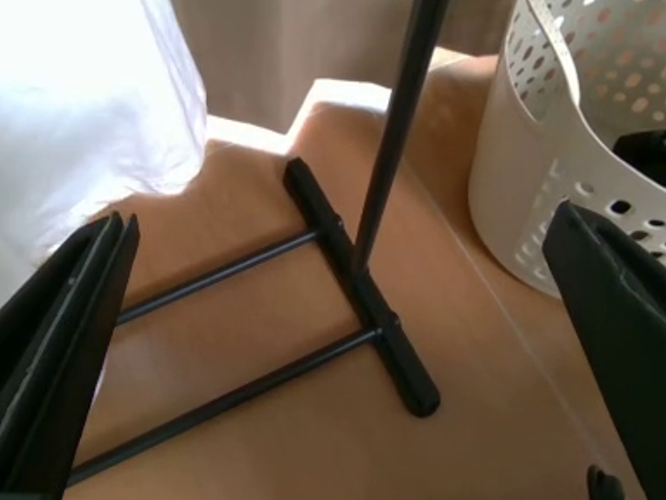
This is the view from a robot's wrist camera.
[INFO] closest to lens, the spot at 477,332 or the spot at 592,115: The spot at 477,332.
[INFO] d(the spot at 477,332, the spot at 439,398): 4.6 inches.
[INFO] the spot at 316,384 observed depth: 29.1 inches.
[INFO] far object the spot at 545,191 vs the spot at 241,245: The spot at 241,245.
